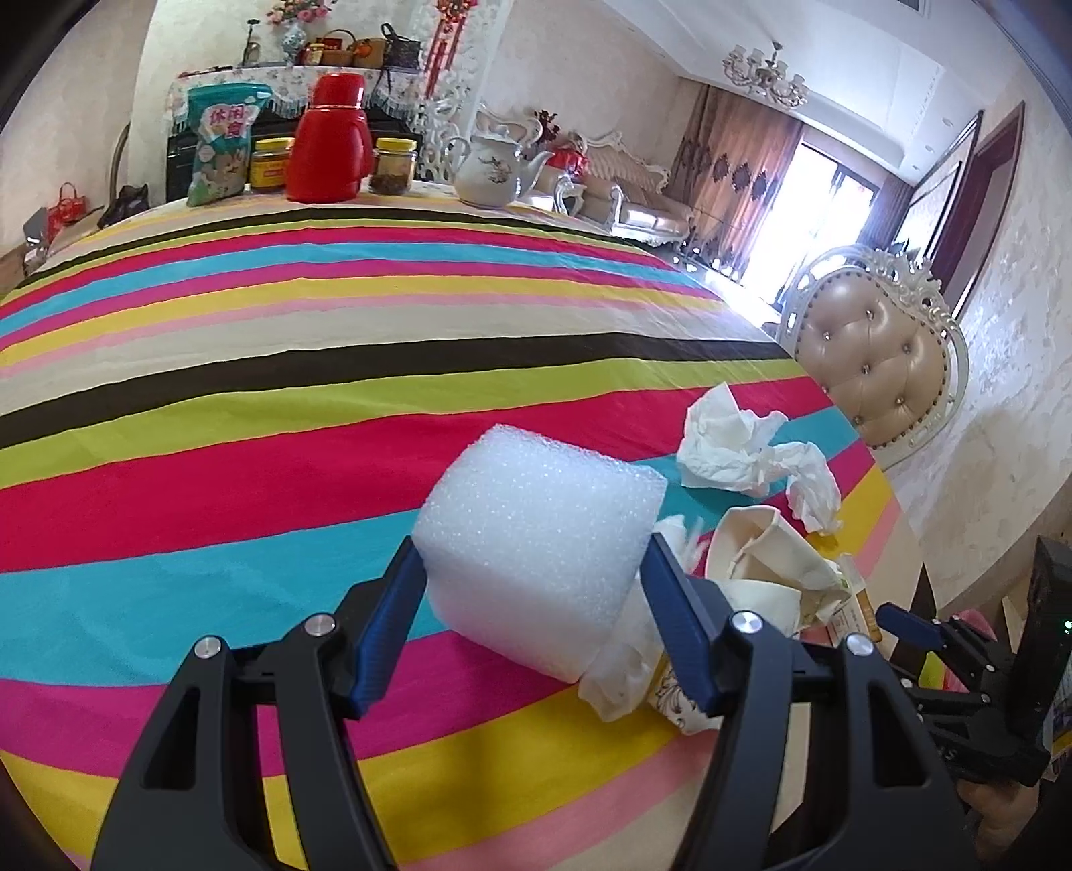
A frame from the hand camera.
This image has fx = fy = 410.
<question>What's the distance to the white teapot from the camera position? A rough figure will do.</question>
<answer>0.63 meters</answer>
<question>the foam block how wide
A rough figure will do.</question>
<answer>0.06 meters</answer>
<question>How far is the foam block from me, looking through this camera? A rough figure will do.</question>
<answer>0.11 meters</answer>
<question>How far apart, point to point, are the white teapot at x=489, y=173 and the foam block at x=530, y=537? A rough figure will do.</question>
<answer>0.74 meters</answer>
